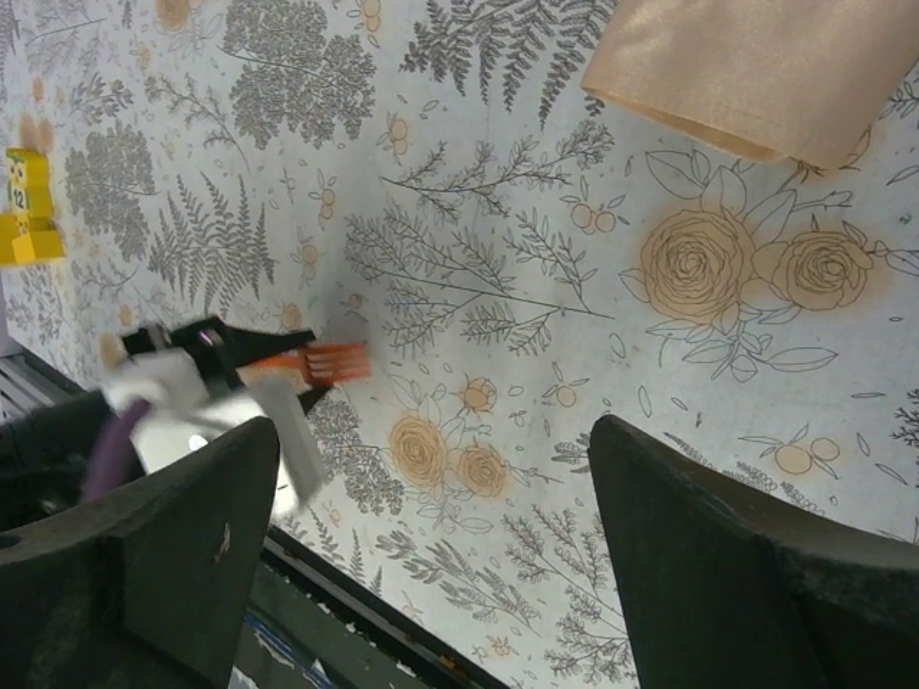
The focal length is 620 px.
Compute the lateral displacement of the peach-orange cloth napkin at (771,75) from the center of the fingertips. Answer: About 10.0 centimetres to the right.
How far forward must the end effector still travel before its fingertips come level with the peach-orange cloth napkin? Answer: Close to 9.8 centimetres.
